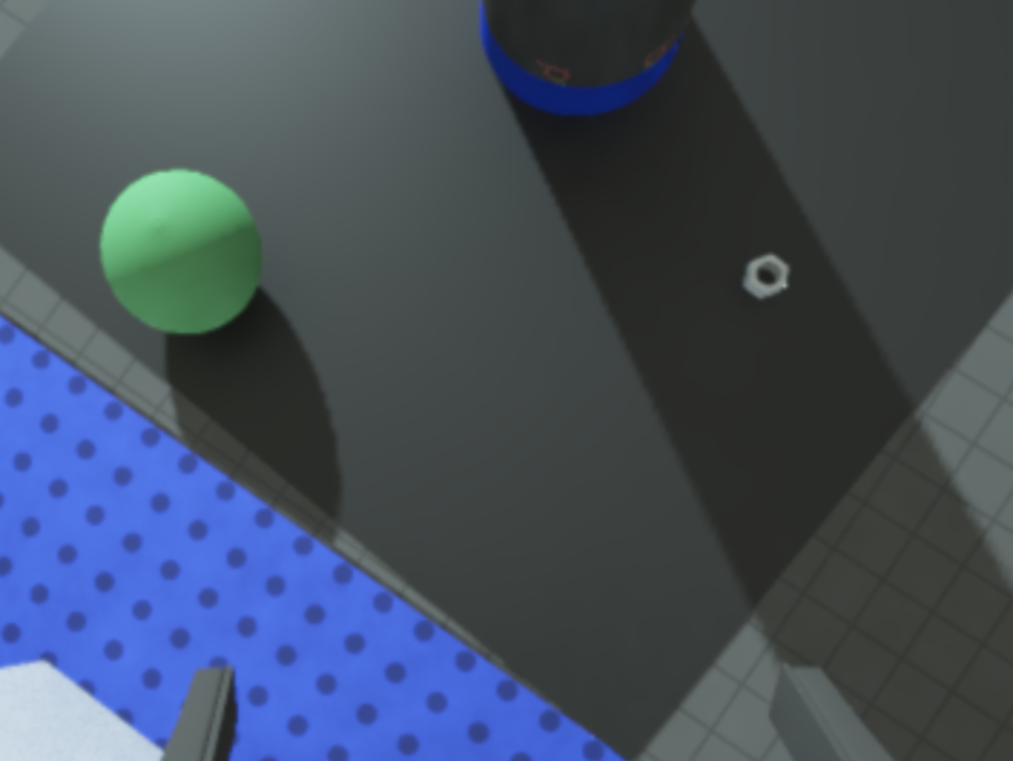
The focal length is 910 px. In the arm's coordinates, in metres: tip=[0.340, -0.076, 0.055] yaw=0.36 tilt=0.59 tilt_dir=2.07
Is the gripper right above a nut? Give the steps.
Nut: pixel (770, 265)
Spot straight below the gripper: (492, 662)
Offset right in the picture ≈ 0.078 m
Offset up in the picture ≈ 0.110 m
Picture right, in the arm's axes = (cos(yaw), sin(yaw)) = (cos(0.36), sin(0.36)) = (0.936, 0.352)
Picture up, in the arm's axes = (-sin(yaw), cos(yaw)) = (-0.352, 0.936)
Move = offset right × picture right + offset up × picture up = 0.078 × (0.936, 0.352) + 0.110 × (-0.352, 0.936) = (0.034, 0.130) m
Target = tip + move = (0.340, -0.076) + (0.034, 0.130) = (0.374, 0.054) m
Length of the move = √(0.034² + 0.130²) = 0.134 m
Lined up (within 0.02 m)? 0.134 ≥ 0.02, so no
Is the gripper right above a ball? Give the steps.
Ball: pixel (182, 251)
Spot straight below the gripper: (492, 662)
Offset right in the picture ≈ -0.077 m
Offset up in the picture ≈ 0.104 m
Picture right, in the arm's axes = (cos(yaw), sin(yaw)) = (cos(0.36), sin(0.36)) = (0.936, 0.352)
Picture up, in the arm's axes = (-sin(yaw), cos(yaw)) = (-0.352, 0.936)
Move = offset right × picture right + offset up × picture up = -0.077 × (0.936, 0.352) + 0.104 × (-0.352, 0.936) = (-0.109, 0.070) m
Target = tip + move = (0.340, -0.076) + (-0.109, 0.070) = (0.231, -0.006) m
Length of the move = √((-0.109)² + 0.070²) = 0.130 m
Lined up (within 0.02 m)? 0.130 ≥ 0.02, so no
